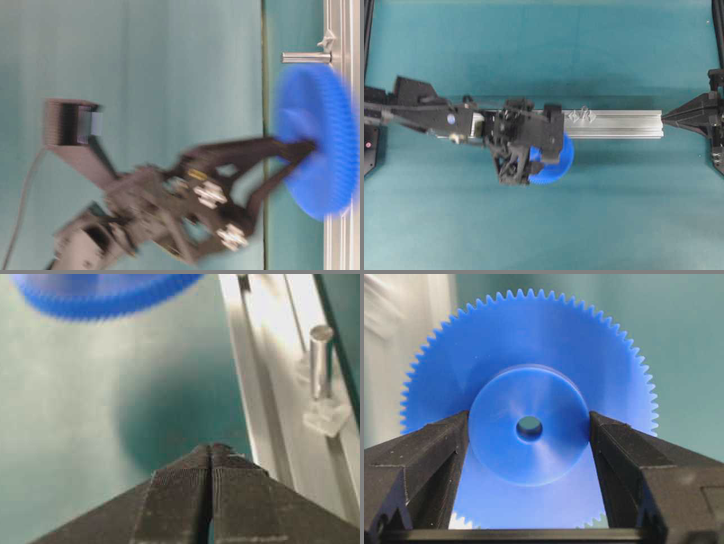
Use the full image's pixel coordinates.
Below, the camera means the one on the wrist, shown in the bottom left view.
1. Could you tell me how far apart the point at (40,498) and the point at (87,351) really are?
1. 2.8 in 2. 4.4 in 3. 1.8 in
2. 4.4 in
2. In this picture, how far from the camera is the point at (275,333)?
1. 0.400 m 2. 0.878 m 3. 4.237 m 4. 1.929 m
1. 0.400 m
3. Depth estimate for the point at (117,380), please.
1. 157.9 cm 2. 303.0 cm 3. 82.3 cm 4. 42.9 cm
4. 42.9 cm
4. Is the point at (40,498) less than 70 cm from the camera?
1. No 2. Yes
2. Yes
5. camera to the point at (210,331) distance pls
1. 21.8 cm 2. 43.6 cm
2. 43.6 cm
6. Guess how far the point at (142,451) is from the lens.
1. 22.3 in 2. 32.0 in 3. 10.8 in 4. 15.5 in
4. 15.5 in
